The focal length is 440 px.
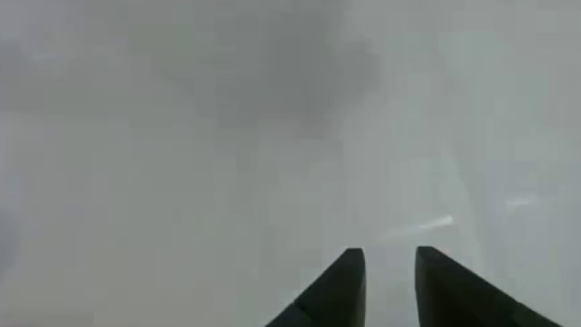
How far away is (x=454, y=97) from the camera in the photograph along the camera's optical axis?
0.985 feet

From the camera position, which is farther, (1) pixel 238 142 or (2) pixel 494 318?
(1) pixel 238 142

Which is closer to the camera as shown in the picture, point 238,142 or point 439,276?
point 439,276

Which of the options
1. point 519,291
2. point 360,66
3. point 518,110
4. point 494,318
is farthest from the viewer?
point 360,66

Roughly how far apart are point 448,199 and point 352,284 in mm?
221

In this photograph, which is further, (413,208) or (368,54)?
(368,54)

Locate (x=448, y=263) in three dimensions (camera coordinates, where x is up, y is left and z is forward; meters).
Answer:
(-0.022, -0.034, 0.090)

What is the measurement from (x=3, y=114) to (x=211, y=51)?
0.18 m

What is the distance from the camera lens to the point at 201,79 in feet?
1.15

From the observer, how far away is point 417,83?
1.015 feet

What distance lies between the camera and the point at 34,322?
1.055ft

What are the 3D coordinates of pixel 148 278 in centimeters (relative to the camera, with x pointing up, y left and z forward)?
(-8.0, 9.8, 31.3)

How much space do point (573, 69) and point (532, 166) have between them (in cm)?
7.9

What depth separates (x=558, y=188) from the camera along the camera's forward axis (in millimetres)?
265

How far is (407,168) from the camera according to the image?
0.29 meters

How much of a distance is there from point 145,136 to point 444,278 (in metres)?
0.30

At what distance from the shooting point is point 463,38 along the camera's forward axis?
0.31 metres

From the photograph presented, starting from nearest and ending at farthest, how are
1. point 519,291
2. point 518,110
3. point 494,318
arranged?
point 494,318 < point 519,291 < point 518,110

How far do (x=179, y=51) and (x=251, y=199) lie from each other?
13.9 centimetres

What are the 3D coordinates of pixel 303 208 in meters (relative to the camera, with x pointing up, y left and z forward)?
(-0.031, -0.010, 0.301)

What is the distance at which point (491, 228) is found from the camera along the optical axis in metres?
0.27

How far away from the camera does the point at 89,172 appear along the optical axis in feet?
1.15

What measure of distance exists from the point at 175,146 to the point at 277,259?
117 millimetres
